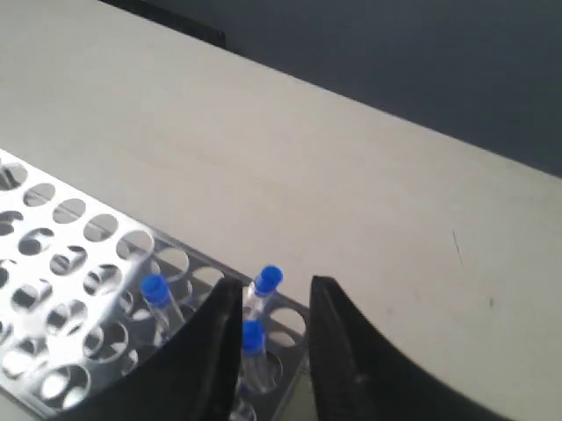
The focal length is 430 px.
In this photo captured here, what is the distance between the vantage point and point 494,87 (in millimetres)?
672

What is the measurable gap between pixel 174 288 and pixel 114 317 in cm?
3.4

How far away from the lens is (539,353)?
31.9 centimetres

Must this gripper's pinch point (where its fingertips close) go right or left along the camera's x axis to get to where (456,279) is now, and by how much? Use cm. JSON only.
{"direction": "right", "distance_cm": 14.4}

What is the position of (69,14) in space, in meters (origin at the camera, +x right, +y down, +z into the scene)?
(-0.282, -0.239, 0.587)

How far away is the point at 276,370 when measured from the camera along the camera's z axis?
0.219 metres

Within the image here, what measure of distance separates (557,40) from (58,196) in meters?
0.630

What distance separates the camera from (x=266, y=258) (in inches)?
14.09

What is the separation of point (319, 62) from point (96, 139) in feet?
1.716

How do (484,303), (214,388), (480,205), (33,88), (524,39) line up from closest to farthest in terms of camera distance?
(214,388), (484,303), (480,205), (33,88), (524,39)

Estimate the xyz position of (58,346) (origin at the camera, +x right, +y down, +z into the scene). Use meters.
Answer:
(-0.113, 0.079, 0.222)

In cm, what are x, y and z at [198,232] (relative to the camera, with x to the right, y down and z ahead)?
(-7.0, 3.5, 37.0)

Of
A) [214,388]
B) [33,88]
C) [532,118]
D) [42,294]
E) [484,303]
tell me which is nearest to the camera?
[214,388]

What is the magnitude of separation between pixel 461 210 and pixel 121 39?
45.2cm

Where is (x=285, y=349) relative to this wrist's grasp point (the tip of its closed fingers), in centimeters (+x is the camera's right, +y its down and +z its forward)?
(0.4, 5.0, 10.5)

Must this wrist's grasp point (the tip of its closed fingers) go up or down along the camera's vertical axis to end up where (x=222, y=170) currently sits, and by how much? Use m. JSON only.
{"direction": "up", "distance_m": 0.053}

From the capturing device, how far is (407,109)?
79.1cm

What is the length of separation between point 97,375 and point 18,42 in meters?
0.485

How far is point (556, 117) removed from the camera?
64.7 cm

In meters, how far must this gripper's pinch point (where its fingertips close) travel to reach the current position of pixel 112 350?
0.143

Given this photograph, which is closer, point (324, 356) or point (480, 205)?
point (324, 356)

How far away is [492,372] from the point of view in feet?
1.010

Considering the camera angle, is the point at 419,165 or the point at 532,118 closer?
the point at 419,165

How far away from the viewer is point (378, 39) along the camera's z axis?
73.7 centimetres

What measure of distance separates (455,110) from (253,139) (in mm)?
442

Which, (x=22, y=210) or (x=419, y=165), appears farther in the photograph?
(x=419, y=165)

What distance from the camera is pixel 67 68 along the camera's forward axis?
50.9cm
